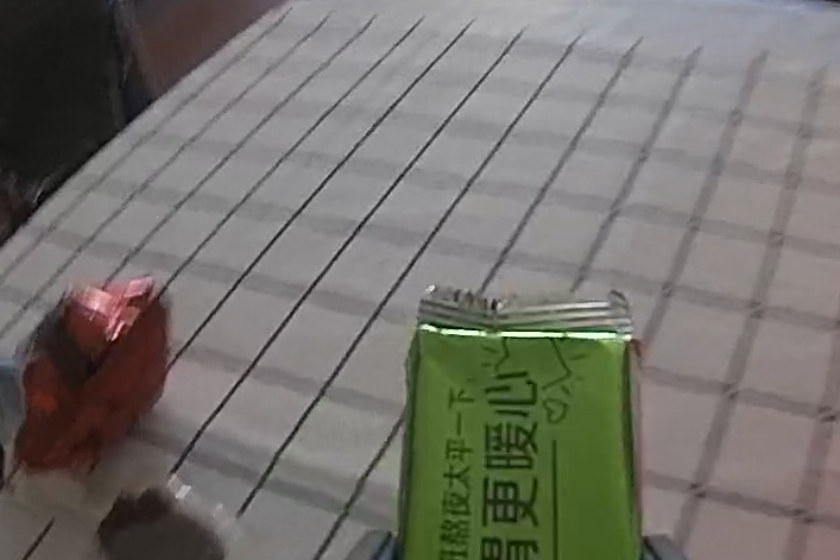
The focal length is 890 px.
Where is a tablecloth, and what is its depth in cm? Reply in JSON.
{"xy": [657, 157], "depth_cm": 44.0}
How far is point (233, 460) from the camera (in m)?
0.333
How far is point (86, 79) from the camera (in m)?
1.055
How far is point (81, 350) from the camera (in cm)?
29.8
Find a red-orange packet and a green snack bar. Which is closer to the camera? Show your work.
Red-orange packet: pixel (95, 389), depth ≈ 30.0 cm
Green snack bar: pixel (523, 478), depth ≈ 13.7 cm
Compare the depths: 13.7 < 30.0
Answer: green snack bar
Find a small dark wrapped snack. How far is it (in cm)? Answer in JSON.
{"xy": [166, 538], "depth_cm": 29.8}
